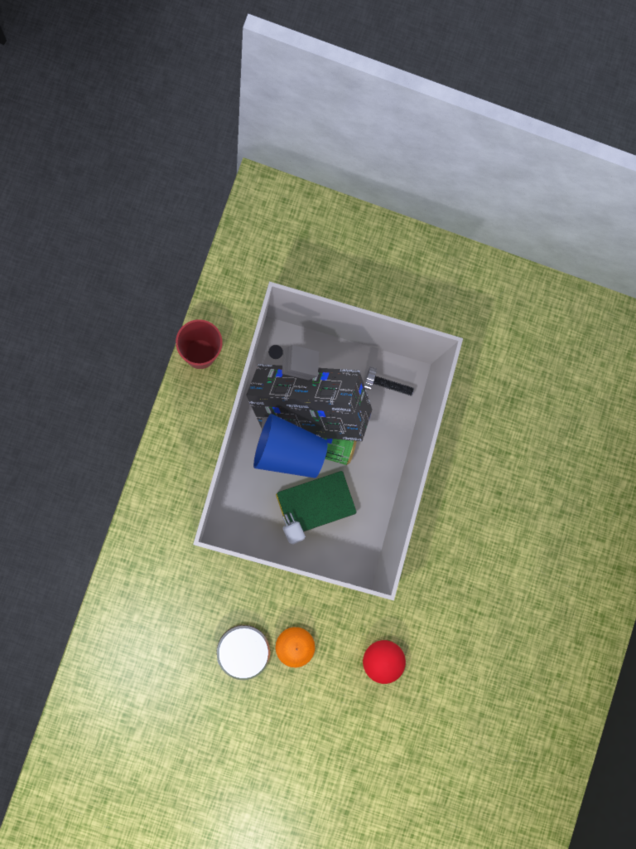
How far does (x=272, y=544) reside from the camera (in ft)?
5.911

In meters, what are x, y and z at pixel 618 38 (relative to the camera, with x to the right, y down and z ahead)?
(0.775, -0.995, 2.845)

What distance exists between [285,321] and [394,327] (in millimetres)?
240

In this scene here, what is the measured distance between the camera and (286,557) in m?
1.801

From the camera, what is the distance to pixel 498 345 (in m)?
1.874

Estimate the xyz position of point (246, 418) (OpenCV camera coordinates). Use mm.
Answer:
(-118, -10, 1820)

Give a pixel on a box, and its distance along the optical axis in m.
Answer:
(313, 400), 1.654 m

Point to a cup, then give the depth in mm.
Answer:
(289, 449), 1615 mm

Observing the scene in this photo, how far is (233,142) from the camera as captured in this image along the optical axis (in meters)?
2.726

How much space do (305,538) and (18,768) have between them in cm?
114.7

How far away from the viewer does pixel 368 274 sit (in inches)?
73.51

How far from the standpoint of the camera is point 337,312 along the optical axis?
167.9 cm

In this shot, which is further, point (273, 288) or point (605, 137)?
point (605, 137)

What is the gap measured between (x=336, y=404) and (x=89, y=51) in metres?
1.514

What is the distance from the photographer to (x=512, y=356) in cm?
187.4

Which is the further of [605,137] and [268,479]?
[605,137]

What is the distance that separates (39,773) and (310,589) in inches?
20.18

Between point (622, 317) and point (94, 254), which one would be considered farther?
point (94, 254)

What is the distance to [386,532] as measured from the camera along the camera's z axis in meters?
1.817
